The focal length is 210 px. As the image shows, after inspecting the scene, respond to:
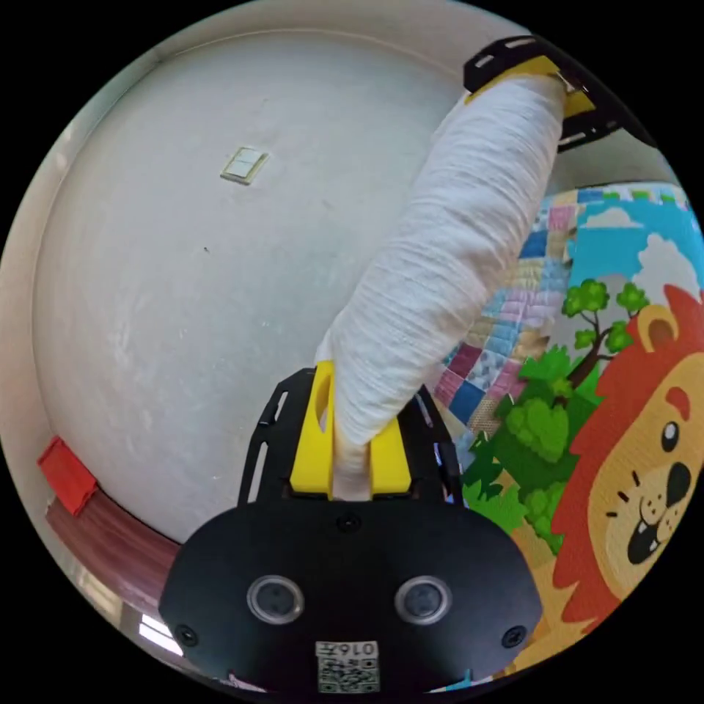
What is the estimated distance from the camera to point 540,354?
32.8cm
